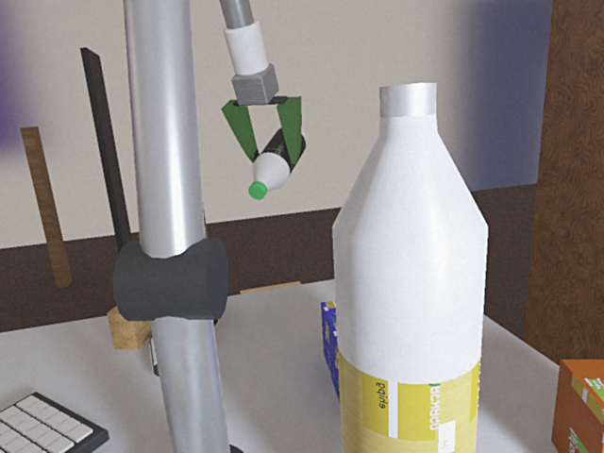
Input: Along the viewing direction, how far away is the bottle at (x=273, y=165)?
Output: 73.5 centimetres
Input: Would you say the block at (x=127, y=331) or the surface at (x=110, y=176) is farther from the camera?
Output: the surface at (x=110, y=176)
Input: In terms of depth, which comes first from the camera: the surface at (x=109, y=152) or the surface at (x=160, y=187)?
Output: the surface at (x=160, y=187)
Input: Can you tell how far the surface at (x=165, y=331) is from the camera?
Output: 28.0 centimetres
Input: Depth reading at the surface at (x=167, y=67)?
Output: 26.4 centimetres
Input: Could you estimate how far the surface at (x=350, y=390) is from the camera?
Output: 26.2 centimetres
